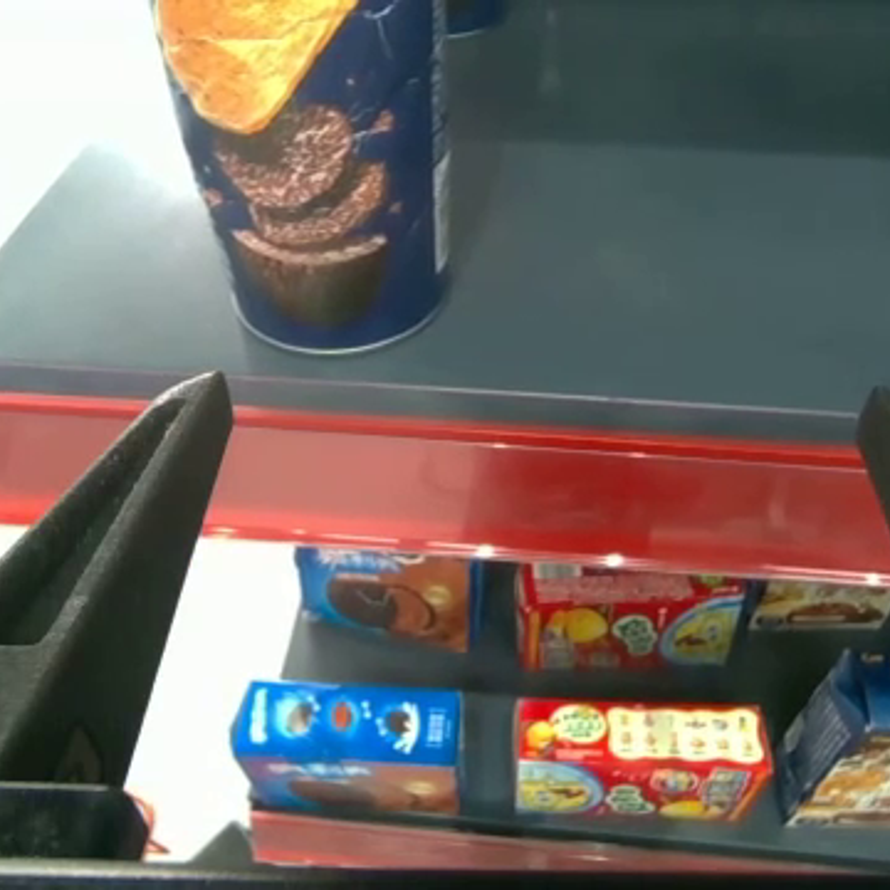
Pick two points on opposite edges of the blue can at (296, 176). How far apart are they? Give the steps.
Physical span ≈ 6.0 cm
Endpoints: (196, 176), (441, 176)
Span in pixels = 441 − 196 = 245 px
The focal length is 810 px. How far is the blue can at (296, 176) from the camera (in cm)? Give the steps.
Depth = focal length × physical span ÷ span in pixels = 810 × 6.0 ÷ 245 = 19.8 cm
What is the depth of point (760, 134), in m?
0.299
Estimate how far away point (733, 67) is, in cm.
33.5
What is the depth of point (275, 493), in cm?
22.4
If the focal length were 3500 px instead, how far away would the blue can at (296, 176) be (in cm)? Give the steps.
Depth = focal length × physical span ÷ span in pixels = 3500 × 6.0 ÷ 245 = 85.7 cm
